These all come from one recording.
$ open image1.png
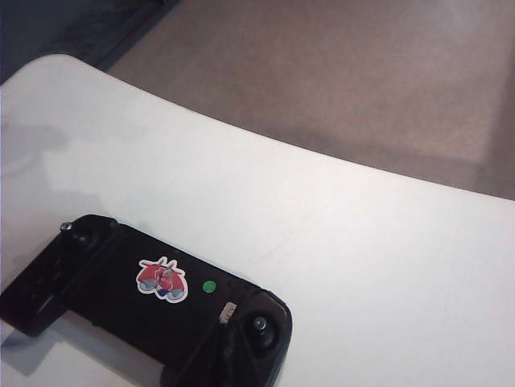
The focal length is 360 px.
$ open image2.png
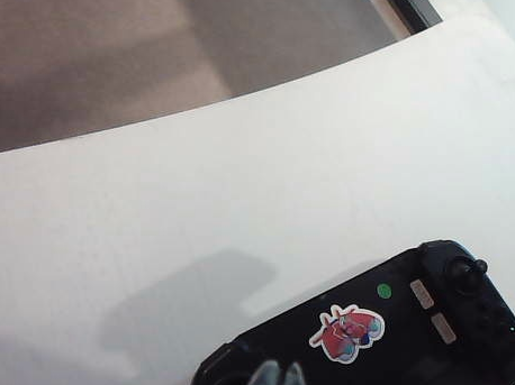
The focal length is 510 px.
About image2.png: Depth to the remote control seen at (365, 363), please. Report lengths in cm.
30.6 cm
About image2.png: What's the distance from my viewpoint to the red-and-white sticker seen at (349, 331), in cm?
31.3 cm
